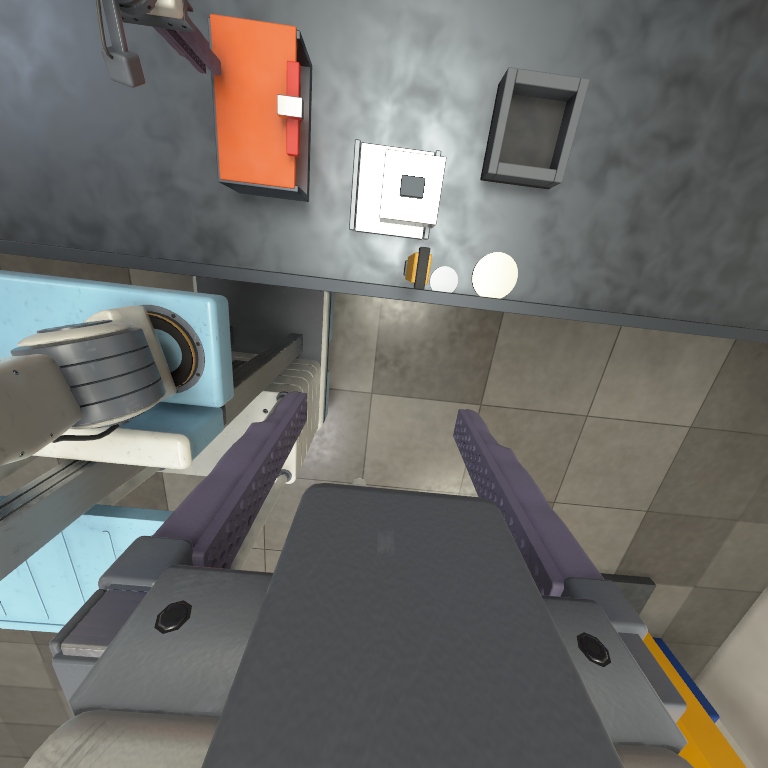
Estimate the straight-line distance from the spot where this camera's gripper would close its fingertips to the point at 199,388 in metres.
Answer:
0.410

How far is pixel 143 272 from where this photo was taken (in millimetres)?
1451

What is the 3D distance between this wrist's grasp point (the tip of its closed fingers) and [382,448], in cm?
165.2

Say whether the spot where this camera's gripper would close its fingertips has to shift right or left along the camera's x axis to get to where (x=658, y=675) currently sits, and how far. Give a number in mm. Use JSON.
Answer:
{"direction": "right", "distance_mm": 52}

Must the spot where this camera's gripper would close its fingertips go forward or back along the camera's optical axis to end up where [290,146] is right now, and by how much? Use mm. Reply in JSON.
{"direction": "forward", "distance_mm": 295}

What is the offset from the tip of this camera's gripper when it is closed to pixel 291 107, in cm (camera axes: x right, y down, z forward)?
(-13.1, -41.0, 27.0)

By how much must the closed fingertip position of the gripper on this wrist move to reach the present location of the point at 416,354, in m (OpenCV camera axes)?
(0.169, -0.169, 1.418)

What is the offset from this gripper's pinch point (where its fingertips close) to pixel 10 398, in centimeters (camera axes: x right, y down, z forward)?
(-29.0, -0.5, 7.2)

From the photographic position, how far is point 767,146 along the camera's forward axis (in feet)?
1.790

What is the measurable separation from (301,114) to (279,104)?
0.032m

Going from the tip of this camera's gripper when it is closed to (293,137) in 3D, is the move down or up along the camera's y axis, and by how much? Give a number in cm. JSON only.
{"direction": "up", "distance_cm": 38.5}

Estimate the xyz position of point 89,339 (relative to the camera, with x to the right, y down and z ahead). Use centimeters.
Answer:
(-29.4, -4.4, 30.7)

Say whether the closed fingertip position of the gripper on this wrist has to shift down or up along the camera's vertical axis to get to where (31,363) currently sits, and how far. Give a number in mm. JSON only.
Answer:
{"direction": "up", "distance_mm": 35}

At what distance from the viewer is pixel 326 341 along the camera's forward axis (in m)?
1.348

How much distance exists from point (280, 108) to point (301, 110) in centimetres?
3.0

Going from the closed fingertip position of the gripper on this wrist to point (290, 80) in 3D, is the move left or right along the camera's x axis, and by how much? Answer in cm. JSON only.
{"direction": "left", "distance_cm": 13.2}

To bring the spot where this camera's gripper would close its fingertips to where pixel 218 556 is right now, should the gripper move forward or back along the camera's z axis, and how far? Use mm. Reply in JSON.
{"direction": "back", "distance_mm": 91}

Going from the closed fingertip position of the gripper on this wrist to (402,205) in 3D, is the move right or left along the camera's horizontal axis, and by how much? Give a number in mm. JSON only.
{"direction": "right", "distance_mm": 32}

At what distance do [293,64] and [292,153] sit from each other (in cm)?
10.5

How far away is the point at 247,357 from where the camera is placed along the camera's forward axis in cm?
129.4
